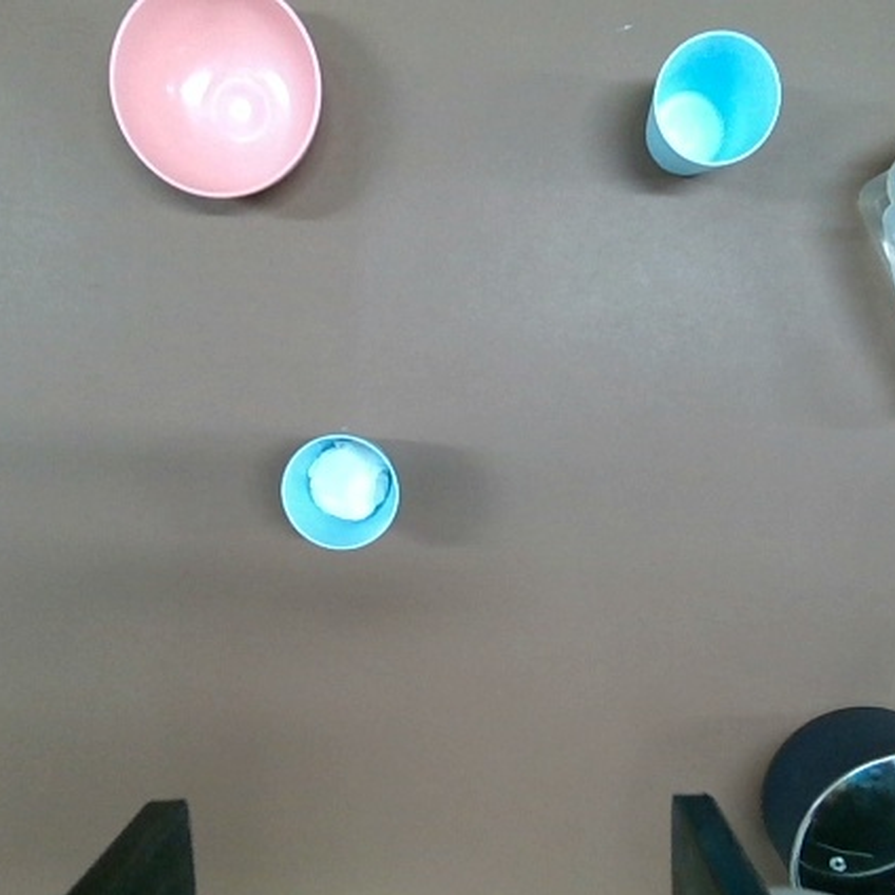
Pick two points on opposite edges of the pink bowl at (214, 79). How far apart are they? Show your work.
Physical size ≈ 13.1 cm
Edge pixels: (112, 99), (319, 99)
Size in pixels = 319 - 112 = 207 px
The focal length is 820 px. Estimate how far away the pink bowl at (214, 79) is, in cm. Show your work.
Distance from the camera = focal length · physical size / size in pixels = 820 · 13.1 / 207 = 51.9 cm
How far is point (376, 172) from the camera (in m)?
0.571
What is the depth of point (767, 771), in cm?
66.4
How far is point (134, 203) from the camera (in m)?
0.575
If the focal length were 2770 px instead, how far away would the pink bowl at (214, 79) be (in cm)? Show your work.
Distance from the camera = focal length · physical size / size in pixels = 2770 · 13.1 / 207 = 175.3 cm
